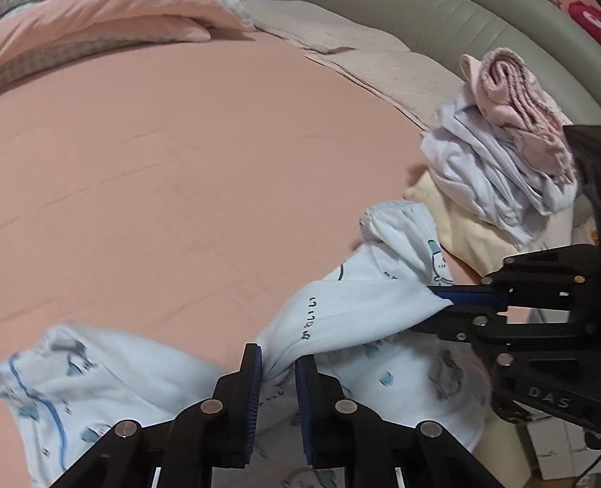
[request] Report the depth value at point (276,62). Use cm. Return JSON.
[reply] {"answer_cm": 48.5}
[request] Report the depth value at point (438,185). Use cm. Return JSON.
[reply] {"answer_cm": 26.0}
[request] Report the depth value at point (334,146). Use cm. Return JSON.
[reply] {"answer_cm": 32.9}
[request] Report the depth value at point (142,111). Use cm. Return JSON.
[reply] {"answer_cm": 28.7}
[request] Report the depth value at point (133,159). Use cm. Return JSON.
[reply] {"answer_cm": 23.6}
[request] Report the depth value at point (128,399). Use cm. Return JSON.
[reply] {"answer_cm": 9.9}
